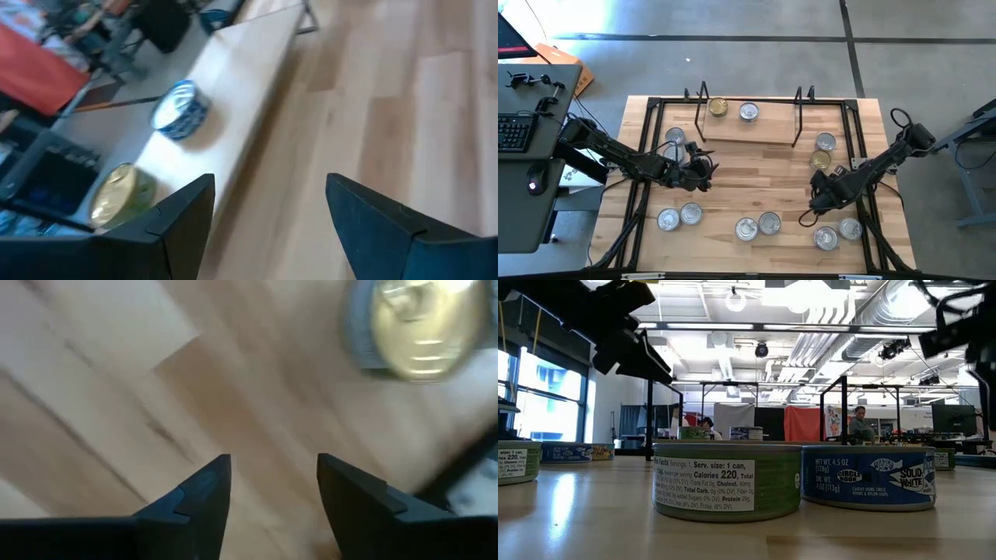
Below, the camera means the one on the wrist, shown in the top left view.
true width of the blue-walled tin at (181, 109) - 8 centimetres
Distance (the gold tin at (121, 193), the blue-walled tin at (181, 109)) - 13 centimetres
